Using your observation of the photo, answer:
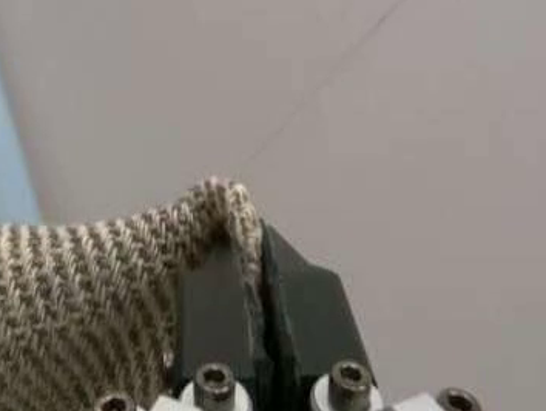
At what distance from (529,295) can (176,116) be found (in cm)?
48.0

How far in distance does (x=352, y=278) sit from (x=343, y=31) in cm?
24.1

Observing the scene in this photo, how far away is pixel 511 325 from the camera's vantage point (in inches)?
21.50

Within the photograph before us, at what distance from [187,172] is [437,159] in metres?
0.328

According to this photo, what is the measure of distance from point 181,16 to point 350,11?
26.0 cm

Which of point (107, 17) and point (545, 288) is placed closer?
point (545, 288)

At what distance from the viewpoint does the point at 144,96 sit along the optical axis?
2.535 feet

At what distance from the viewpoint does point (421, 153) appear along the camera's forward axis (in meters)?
0.615

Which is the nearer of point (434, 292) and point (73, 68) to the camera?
point (434, 292)

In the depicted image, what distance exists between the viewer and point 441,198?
59.6 centimetres

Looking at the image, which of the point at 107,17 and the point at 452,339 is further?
the point at 107,17

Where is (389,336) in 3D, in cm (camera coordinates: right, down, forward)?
(12.9, 11.2, 58.4)

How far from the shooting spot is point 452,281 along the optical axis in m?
0.574

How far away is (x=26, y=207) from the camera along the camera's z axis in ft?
2.359

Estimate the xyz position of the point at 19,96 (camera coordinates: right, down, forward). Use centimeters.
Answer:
(-46.5, -15.1, 87.6)

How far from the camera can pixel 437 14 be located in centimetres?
64.1

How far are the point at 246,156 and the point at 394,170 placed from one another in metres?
0.193

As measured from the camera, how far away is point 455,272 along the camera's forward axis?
1.885 feet

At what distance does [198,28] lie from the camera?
0.760 meters

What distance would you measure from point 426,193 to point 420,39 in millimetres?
143

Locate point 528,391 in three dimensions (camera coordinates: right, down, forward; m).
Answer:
(0.252, 0.140, 0.527)
